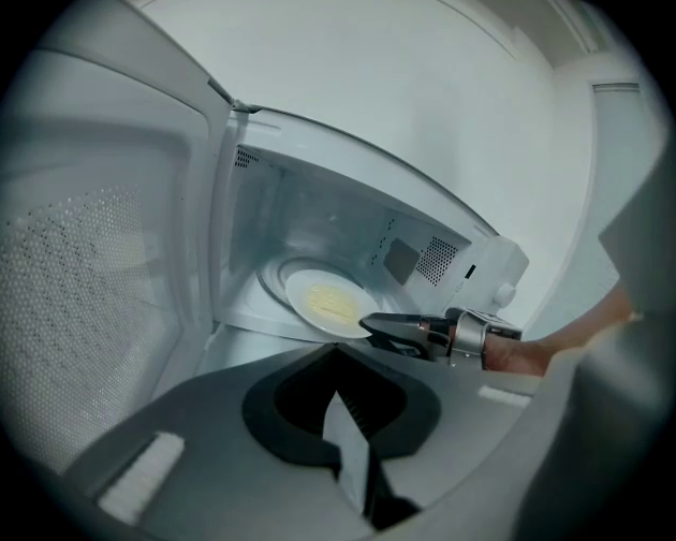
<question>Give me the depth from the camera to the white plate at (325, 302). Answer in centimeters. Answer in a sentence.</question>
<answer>In camera coordinates, the white plate at (325, 302) has a depth of 22.5 cm.</answer>
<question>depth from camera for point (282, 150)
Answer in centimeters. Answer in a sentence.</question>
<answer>Point (282, 150) appears at a camera distance of 10.8 cm.</answer>
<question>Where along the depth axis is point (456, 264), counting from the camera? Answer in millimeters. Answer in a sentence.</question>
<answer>Point (456, 264) sits 194 mm from the camera.</answer>
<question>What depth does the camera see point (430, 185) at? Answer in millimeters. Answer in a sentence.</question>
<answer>In this image, the depth of point (430, 185) is roughly 132 mm.</answer>
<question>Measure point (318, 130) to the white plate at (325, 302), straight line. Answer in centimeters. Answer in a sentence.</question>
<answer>The real-world distance between point (318, 130) and the white plate at (325, 302) is approximately 19.7 cm.</answer>
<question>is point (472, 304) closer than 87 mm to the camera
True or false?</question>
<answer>false</answer>
